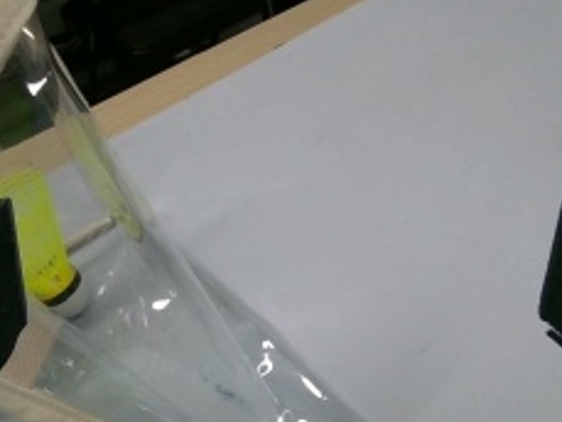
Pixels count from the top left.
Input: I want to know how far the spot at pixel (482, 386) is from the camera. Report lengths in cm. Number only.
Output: 25.0
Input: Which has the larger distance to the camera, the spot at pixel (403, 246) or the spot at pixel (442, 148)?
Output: spot at pixel (442, 148)
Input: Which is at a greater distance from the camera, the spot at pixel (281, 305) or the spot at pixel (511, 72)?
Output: spot at pixel (511, 72)
